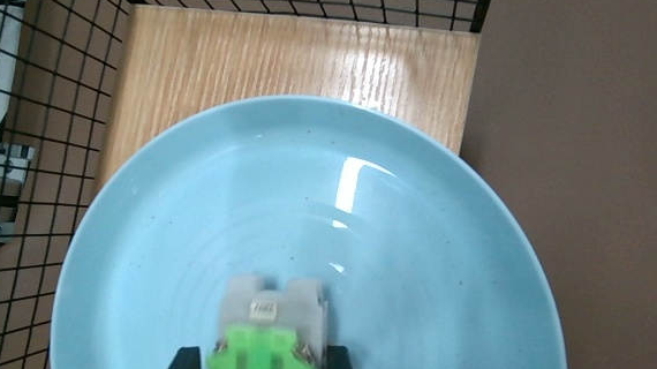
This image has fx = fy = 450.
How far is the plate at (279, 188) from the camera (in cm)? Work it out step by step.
Actual size ≈ 17.5 cm
Edge pixels: (69, 250), (551, 295)
Size in the image = √((551 - 69)² + (295 - 250)²) = 484 px
Distance from the camera = focal length × actual size / size in the image = 450 × 17.5 / 484 = 16.3 cm
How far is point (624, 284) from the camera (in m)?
0.29
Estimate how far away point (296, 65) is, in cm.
18.4
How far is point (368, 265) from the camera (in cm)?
16.9
